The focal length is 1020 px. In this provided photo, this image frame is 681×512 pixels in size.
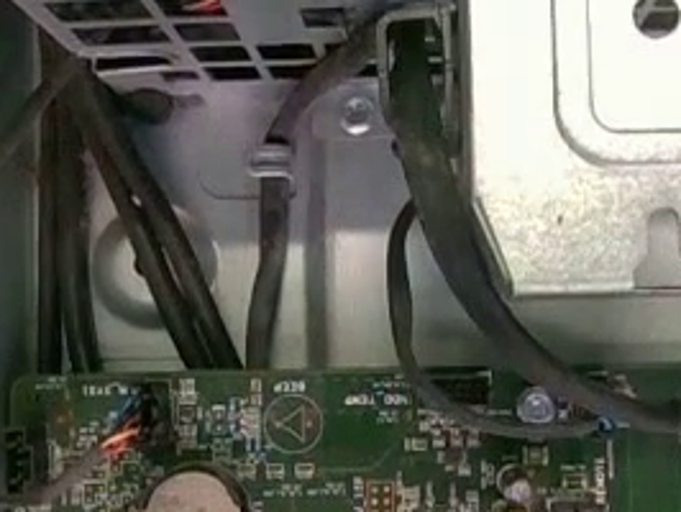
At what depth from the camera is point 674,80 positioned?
0.130m

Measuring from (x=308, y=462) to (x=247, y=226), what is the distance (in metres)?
0.056

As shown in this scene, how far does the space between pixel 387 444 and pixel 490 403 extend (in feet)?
0.075

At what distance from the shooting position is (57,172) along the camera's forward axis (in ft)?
0.768

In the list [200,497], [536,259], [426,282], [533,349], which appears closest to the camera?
[536,259]

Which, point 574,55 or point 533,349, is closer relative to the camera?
point 574,55

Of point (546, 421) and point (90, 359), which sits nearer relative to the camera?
point (546, 421)

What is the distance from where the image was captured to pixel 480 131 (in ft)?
0.431

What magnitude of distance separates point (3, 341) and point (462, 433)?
0.099m

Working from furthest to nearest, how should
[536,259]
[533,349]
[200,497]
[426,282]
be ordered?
[426,282] → [200,497] → [533,349] → [536,259]

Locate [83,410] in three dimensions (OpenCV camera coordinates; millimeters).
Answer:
(-54, 33, 214)

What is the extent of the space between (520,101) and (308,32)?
0.072 m

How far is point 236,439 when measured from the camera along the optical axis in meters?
0.211

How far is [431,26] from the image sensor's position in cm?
15.4

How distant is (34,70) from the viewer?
226 millimetres

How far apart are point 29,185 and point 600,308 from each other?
13.0 cm

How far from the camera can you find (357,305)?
227mm

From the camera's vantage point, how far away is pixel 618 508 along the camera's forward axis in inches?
8.01

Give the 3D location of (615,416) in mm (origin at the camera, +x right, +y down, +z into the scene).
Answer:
(49, 28, 176)

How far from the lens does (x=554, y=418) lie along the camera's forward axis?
0.206m

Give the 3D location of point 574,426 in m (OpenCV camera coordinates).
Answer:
(0.048, 0.035, 0.204)

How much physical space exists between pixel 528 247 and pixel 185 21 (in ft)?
0.287

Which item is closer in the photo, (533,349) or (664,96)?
(664,96)
